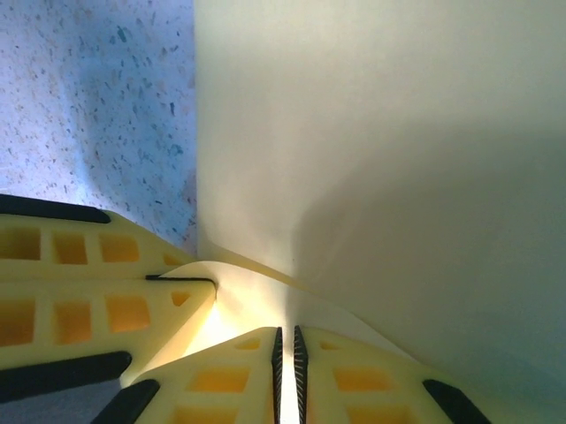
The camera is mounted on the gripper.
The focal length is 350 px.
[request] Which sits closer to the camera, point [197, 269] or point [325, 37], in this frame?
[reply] The nearer one is point [325, 37].
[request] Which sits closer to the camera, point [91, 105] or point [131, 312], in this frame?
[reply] The nearer one is point [131, 312].
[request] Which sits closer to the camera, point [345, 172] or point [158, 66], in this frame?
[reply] The nearer one is point [345, 172].
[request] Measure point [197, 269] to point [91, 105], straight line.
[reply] Looks like 7.8 cm.
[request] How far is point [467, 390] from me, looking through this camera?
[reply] Approximately 6.6 cm.
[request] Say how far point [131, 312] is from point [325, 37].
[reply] Roughly 7.5 cm in a straight line.
